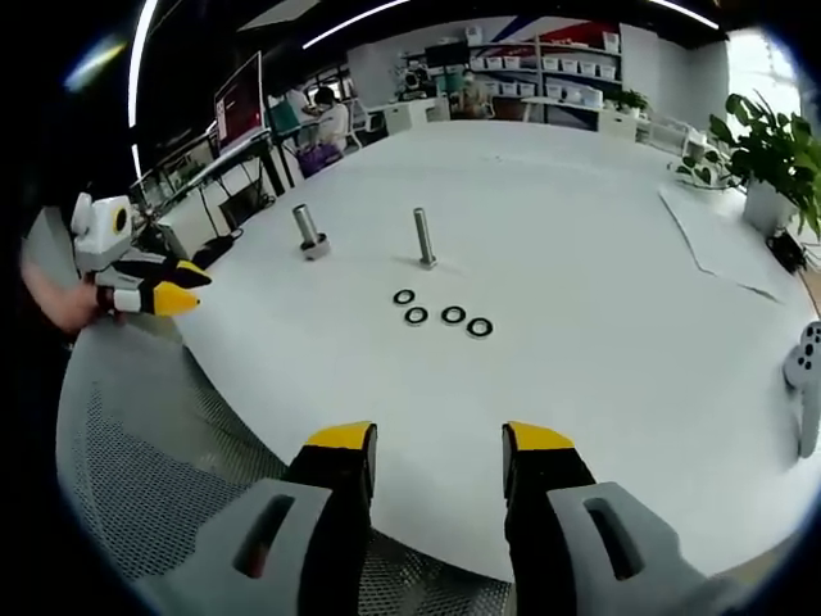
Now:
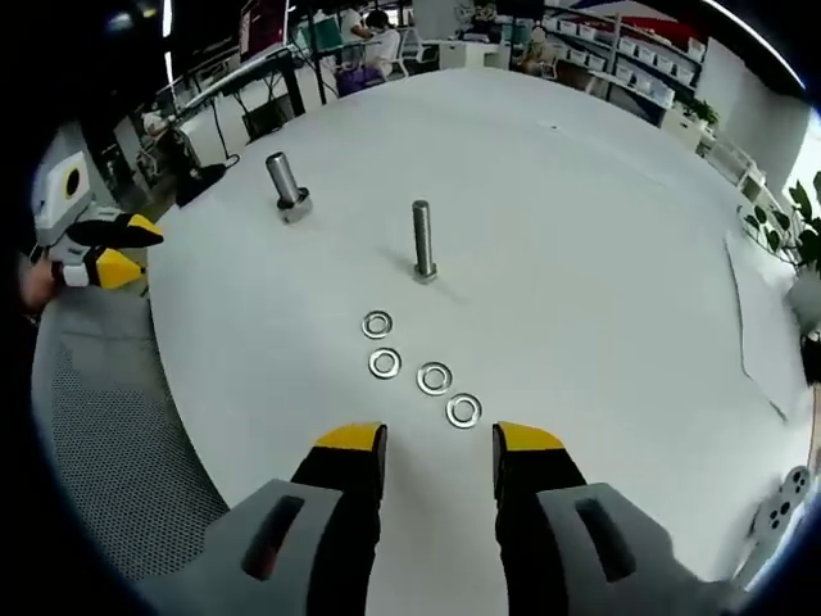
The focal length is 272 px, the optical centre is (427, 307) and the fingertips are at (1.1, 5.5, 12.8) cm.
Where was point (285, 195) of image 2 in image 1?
[308, 238]
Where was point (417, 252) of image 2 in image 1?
[421, 245]
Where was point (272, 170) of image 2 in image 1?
[298, 218]
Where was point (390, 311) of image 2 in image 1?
[411, 288]
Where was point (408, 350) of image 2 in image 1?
[430, 305]
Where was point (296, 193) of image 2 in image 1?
[316, 236]
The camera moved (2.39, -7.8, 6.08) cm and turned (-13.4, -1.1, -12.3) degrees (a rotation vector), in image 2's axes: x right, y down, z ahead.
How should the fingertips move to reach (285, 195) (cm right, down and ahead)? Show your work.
Match in image 1: (308, 238)
Lens distortion: too large to triangulate
Depth ≈ 21.1 cm
Right of the camera ≈ -13.2 cm
Down from the camera ≈ -10.4 cm
Offset = (right, down, depth) - fingertips = (-13.2, -10.4, 21.1) - (1.1, 5.5, 12.8) = (-14.3, -15.9, 8.3) cm
Would closing now pinch that exact spot? no
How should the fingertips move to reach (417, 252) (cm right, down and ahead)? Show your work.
Match in image 1: (421, 245)
Lens distortion: small
With the camera's turn undone = (421, 245) rotated by (13.4, 1.1, 12.3) degrees = (448, 174)
Parallax in y = 174 - 252 = -78 px
Pixels from centre = 174 - 307 = -133 px
Depth = (focal length · move down - pixels from centre · move ahead) / parallax = (272 · (-7.8) - (-133) · 6.08) / (-78) = (-2121.6 - (-808.64)) / (-78) = -1312.96 / (-78) = 16.8 cm
Right of the camera = (x - centre x) · depth / focal length = (417 - 427) · 16.8 / 272 = -0.6 cm
Down from the camera = (y - centre y) · depth / focal length = (252 - 307) · 16.8 / 272 = -3.4 cm
Offset = (right, down, depth) - fingertips = (-0.6, -3.4, 16.8) - (1.1, 5.5, 12.8) = (-1.7, -8.9, 4.0) cm
Would closing now pinch that exact spot? no
